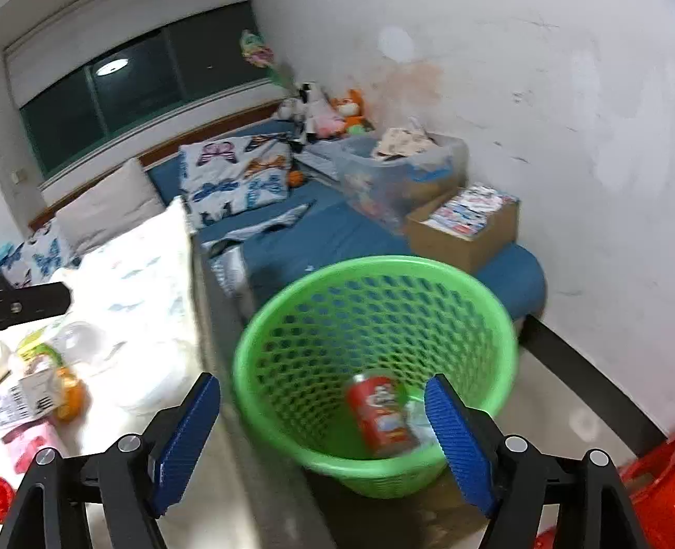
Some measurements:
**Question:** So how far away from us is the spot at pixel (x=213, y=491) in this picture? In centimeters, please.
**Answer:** about 16.4 centimeters

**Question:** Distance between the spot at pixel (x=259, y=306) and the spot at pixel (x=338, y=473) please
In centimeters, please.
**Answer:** about 68.3 centimeters

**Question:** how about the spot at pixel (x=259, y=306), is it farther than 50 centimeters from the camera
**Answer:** yes

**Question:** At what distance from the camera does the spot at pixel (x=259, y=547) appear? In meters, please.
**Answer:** about 0.132 meters

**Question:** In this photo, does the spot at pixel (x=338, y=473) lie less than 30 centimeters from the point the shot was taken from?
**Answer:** yes

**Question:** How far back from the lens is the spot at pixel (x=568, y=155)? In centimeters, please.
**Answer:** about 56.6 centimeters

